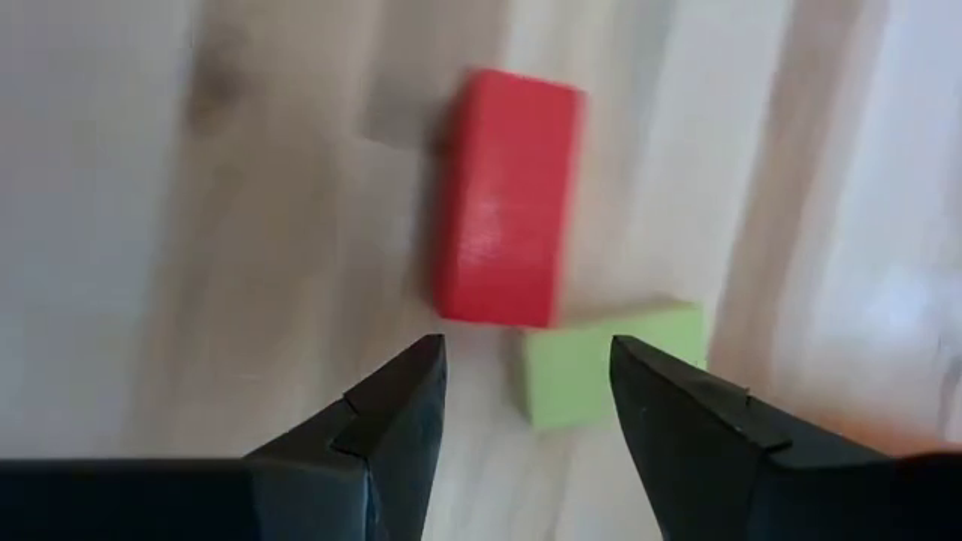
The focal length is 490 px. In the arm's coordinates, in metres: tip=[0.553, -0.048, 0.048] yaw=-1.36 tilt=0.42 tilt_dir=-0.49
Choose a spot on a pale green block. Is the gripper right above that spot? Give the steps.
Pale green block: pixel (565, 352)
Spot straight below the gripper: (482, 327)
Error right in the image ≈ 0.021 m
Error up in the image ≈ -0.007 m
Image right, in the arm's axes = (cos(yaw), sin(yaw)) = (cos(-1.36), sin(-1.36)) = (0.209, -0.978)
Image up, in the arm's axes = (-sin(yaw), cos(yaw)) = (0.978, 0.209)
Move = error right · image right + error up · image up = 0.021 · (0.209, -0.978) + (-0.007) · (0.978, 0.209) = (-0.002, -0.022) m
Goal = tip + move = (0.553, -0.048) + (-0.002, -0.022) = (0.551, -0.070) m
Distance to move = √((-0.002)² + (-0.022)²) = 0.022 m
Lined up (within 0.02 m)? 0.022 ≥ 0.02, so no
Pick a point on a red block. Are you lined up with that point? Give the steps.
Red block: pixel (508, 167)
Spot straight below the gripper: (482, 327)
Error right in the image ≈ -0.003 m
Error up in the image ≈ 0.044 m
Image right, in the arm's axes = (cos(yaw), sin(yaw)) = (cos(-1.36), sin(-1.36)) = (0.209, -0.978)
Image up, in the arm's axes = (-sin(yaw), cos(yaw)) = (0.978, 0.209)
Move = error right · image right + error up · image up = -0.003 · (0.209, -0.978) + 0.044 · (0.978, 0.209) = (0.042, 0.012) m
Goal = tip + move = (0.553, -0.048) + (0.042, 0.012) = (0.595, -0.036) m
Distance to move = √(0.042² + 0.012²) = 0.044 m
Lined up (within 0.02 m)? 0.044 ≥ 0.02, so no
